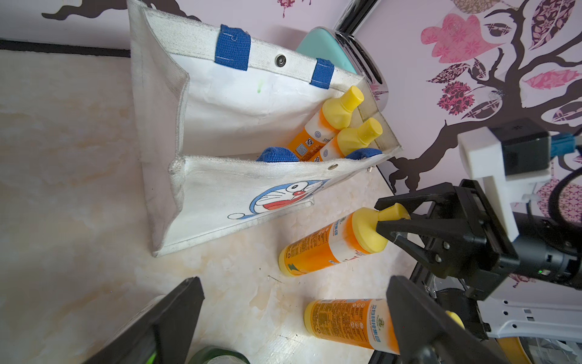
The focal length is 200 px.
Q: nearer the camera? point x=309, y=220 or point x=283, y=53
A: point x=283, y=53
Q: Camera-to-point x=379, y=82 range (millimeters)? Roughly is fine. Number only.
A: 530
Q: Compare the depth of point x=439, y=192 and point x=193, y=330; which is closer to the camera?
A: point x=193, y=330
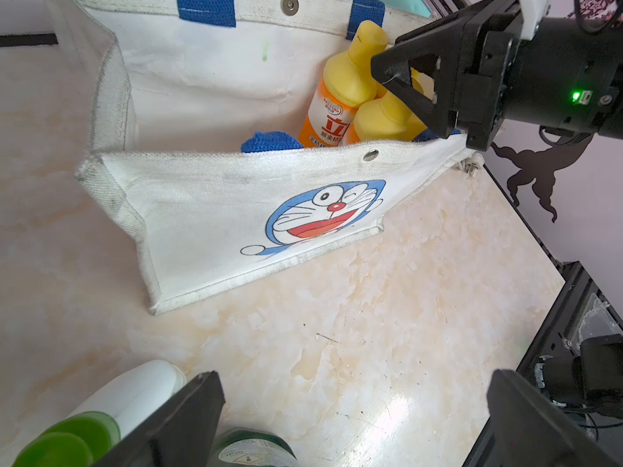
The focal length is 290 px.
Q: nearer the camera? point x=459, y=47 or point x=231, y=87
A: point x=459, y=47
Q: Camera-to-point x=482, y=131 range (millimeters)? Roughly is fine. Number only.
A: 174
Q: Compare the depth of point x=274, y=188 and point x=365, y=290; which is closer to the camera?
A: point x=274, y=188
